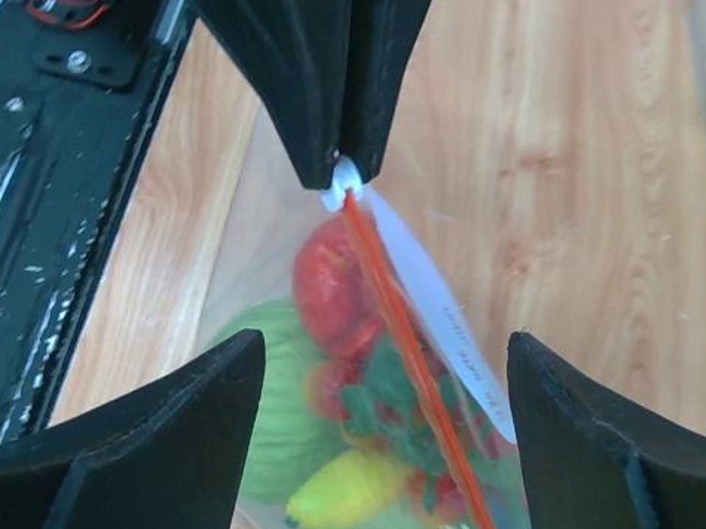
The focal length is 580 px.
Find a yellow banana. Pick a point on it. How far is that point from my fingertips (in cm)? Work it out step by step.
Where the fingertips would meet: at (383, 347), depth ≈ 14.9 cm
Yellow banana: at (364, 479), depth ≈ 22.9 cm
Forward = object depth − fingertip depth = 22.9 − 14.9 = 8.0 cm
Right of the fingertips ≈ -1.1 cm
Down from the fingertips ≈ 6.3 cm
Distance = √(forward² + right² + down²) = √(8.0² + (-1.1)² + 6.3²) = 10.2 cm
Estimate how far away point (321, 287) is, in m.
0.221
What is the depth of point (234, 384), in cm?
12.3
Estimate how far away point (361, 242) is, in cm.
17.3
